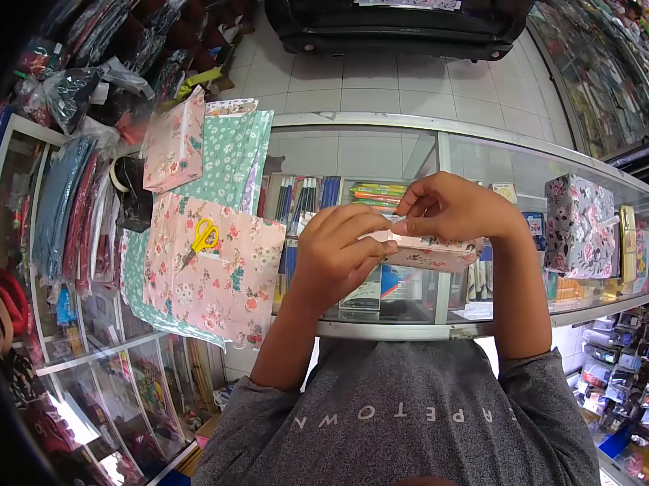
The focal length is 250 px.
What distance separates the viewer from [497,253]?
23.8 cm

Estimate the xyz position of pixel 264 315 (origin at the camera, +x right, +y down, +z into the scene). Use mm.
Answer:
(-100, 119, 390)

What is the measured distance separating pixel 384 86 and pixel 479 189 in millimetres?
1608

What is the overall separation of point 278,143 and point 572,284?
5.502 ft

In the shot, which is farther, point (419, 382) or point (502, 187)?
point (502, 187)

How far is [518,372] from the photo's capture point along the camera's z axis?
221mm

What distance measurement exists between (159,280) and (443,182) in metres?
0.525

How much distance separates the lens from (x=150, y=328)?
0.962 m

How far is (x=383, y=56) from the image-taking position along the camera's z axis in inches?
56.60

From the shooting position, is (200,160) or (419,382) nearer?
(419,382)

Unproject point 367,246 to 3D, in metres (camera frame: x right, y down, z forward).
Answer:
(0.045, 0.003, 0.259)

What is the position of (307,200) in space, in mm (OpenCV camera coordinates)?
(-45, -107, 619)

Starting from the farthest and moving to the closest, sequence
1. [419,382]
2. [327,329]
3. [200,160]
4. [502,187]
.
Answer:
[502,187]
[200,160]
[327,329]
[419,382]

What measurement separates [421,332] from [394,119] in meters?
0.357

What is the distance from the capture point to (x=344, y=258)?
250 mm

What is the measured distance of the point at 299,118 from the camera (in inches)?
15.98

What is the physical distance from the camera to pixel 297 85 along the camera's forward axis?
1.542 meters

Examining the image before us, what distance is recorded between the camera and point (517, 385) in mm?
211

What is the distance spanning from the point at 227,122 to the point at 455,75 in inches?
69.77

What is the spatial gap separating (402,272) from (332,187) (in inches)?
10.41

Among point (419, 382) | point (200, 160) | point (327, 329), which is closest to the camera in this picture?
point (419, 382)

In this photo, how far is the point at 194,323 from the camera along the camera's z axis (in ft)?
1.346
